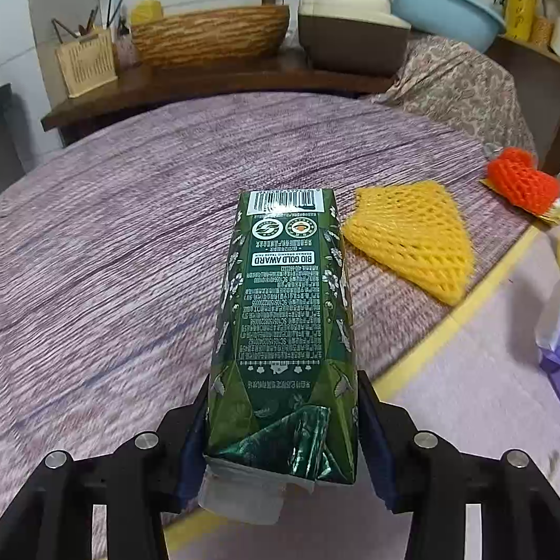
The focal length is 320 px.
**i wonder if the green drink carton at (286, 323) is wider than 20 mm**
Yes

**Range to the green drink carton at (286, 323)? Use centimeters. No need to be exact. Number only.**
10

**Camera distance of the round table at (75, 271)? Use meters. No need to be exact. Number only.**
0.19

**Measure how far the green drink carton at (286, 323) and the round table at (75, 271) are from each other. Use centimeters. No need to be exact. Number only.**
17

